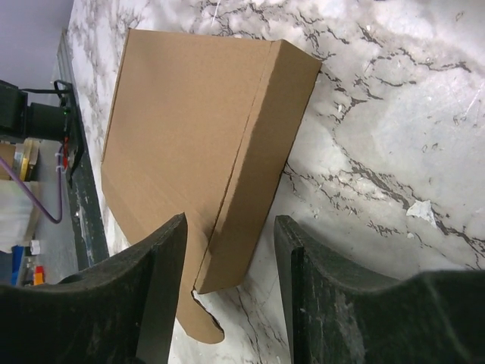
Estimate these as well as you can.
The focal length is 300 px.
[INFO] the box at (208, 109) offset left or right (mm; positive means left): +12
[INFO] gripper advance to level with the box at (208, 109) (mm): 52
